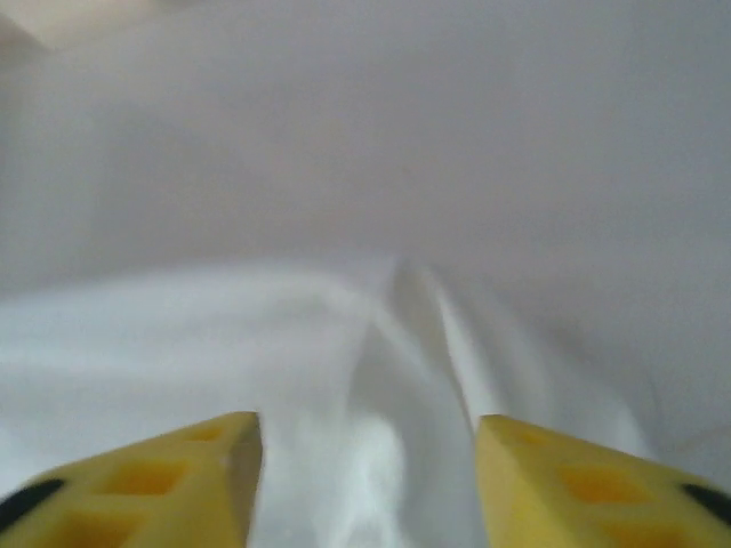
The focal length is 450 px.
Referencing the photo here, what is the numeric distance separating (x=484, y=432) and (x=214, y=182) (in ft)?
1.20

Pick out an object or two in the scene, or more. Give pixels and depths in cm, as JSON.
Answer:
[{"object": "shirt", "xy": [377, 343], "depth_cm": 32.0}]

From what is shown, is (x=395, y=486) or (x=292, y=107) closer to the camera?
(x=395, y=486)

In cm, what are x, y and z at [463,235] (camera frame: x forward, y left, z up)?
(30.7, -6.8, 2.6)

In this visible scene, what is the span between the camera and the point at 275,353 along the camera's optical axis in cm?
35.1

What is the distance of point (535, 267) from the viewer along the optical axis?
0.29 metres

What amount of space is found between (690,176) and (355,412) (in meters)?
0.26

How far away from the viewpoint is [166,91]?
43.8 centimetres

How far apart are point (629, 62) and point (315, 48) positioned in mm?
236

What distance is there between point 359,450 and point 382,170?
0.667ft

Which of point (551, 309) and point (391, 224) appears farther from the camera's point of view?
point (391, 224)

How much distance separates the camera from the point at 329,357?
0.33 m

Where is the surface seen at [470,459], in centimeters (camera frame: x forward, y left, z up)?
(28.6, -6.8, -11.9)

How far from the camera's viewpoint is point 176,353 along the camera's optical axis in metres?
0.39

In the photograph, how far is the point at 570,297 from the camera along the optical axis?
0.28 metres

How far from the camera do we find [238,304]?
0.37 metres

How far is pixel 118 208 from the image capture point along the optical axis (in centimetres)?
44.3

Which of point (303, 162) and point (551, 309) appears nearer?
point (551, 309)
